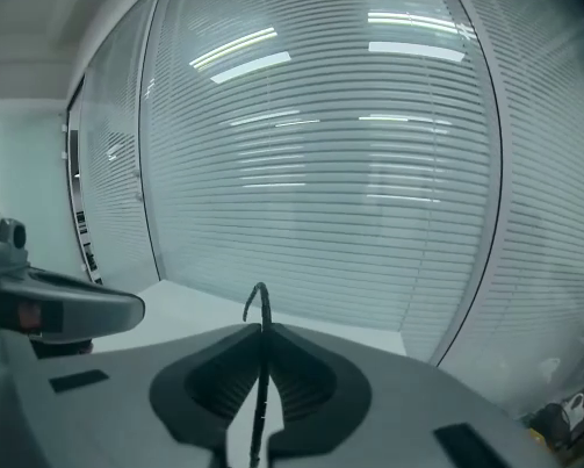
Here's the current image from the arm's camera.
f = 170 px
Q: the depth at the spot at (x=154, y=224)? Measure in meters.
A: 0.566 m
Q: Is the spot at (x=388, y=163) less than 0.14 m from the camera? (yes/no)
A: no
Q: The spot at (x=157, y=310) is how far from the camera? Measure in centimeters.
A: 36.9 cm
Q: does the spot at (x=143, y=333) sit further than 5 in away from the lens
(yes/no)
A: yes
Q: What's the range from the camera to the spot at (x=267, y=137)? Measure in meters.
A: 0.389 m
